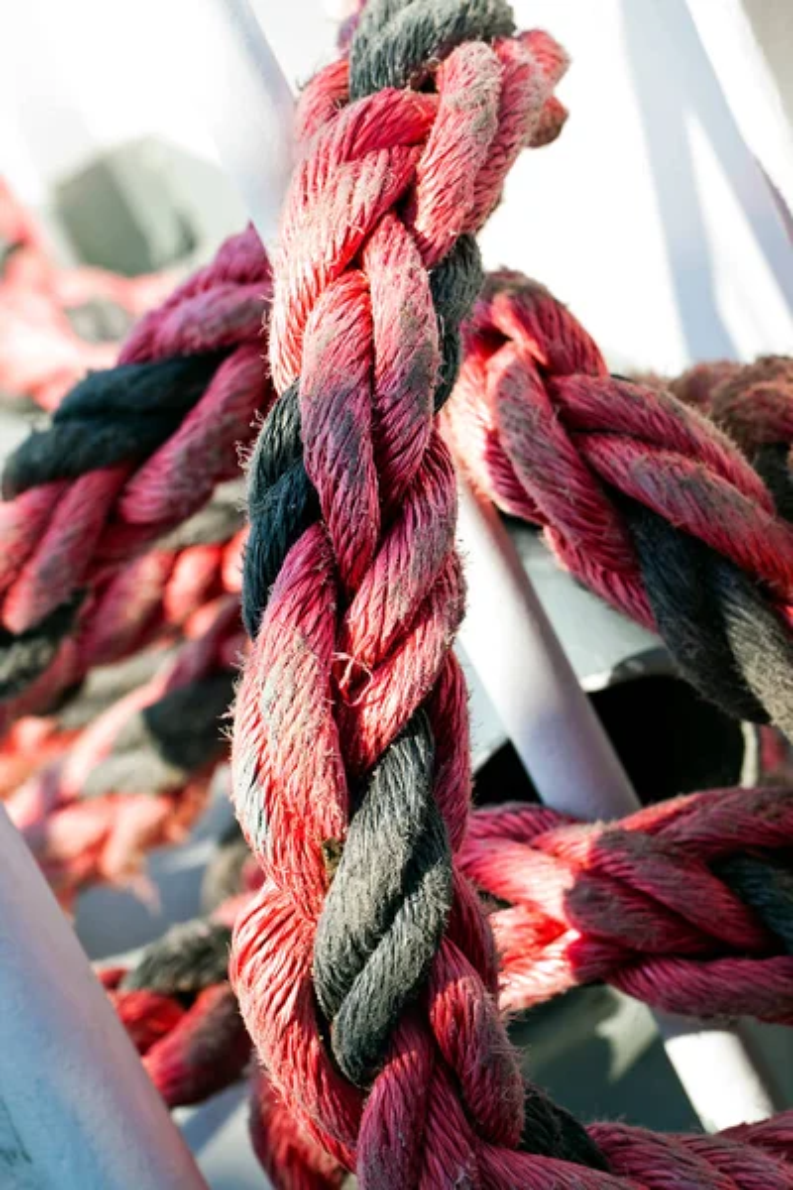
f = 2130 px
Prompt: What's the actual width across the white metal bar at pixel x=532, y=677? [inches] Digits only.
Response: 1.3

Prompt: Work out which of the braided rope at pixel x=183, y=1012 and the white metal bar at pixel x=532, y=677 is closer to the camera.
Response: white metal bar

